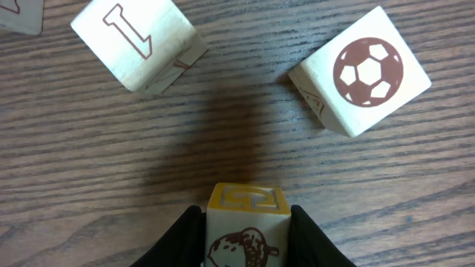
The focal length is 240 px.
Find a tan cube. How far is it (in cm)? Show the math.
Position in the image: (361, 76)
Edges: (333, 39), (386, 116)
Apparent span = sqrt((386 - 333)**2 + (116 - 39)**2) = 93 px
Actual span ~ 3.0 cm
Depth = focal length * actual span / apparent span = 240 * 3.0 / 93 = 7.7 cm
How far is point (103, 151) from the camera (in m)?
0.115
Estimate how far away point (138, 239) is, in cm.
11.9
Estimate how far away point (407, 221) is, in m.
0.111
